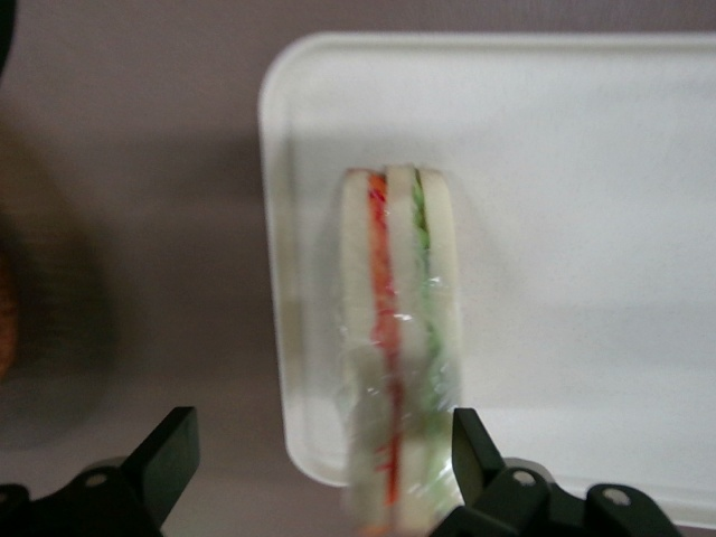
Range to the spot at x=64, y=406? Answer in centimeters. Estimated at 30.6 cm.
How far into the scene is the spot at x=254, y=450, counting from the camera? Answer in centimeters. 30.1 cm or so.
How far apart, point to point, are the spot at x=254, y=450 and the spot at x=290, y=181? Answer in centimeters. Straight line: 19.3 cm.
What's the camera depth reading for the spot at x=423, y=188? Answer in centimeters. The depth is 17.6 cm.
